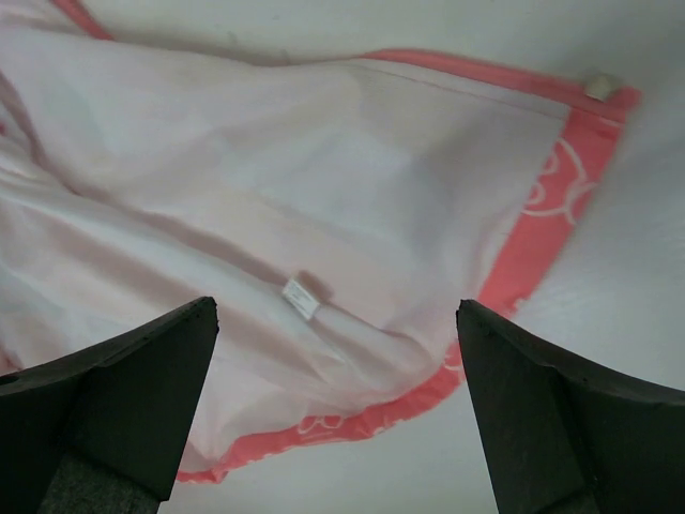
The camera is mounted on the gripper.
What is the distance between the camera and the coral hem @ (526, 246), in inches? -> 8.7 in
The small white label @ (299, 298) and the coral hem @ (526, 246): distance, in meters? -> 0.152 m
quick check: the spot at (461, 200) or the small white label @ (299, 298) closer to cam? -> the spot at (461, 200)
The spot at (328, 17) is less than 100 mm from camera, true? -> no
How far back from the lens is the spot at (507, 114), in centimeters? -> 20.3 cm
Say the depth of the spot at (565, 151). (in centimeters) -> 19.8 cm
